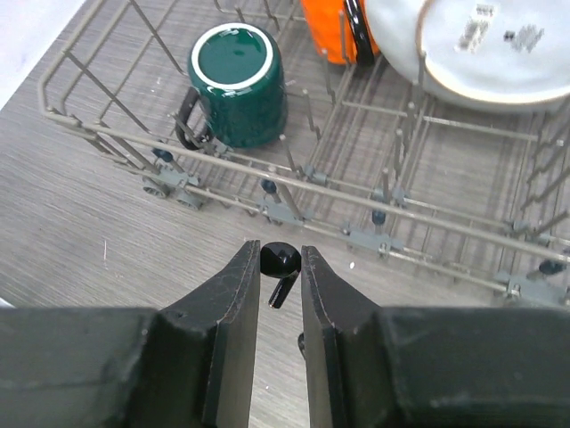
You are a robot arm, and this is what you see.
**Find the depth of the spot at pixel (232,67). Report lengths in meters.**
0.294 meters

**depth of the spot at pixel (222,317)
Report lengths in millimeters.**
74 millimeters

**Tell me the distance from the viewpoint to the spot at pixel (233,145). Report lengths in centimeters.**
36.2 centimeters

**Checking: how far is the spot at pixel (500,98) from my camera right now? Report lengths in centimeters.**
26.9 centimeters

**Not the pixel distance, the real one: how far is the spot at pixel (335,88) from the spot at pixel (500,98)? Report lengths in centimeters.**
18.6 centimeters

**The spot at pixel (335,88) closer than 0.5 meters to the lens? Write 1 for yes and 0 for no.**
1

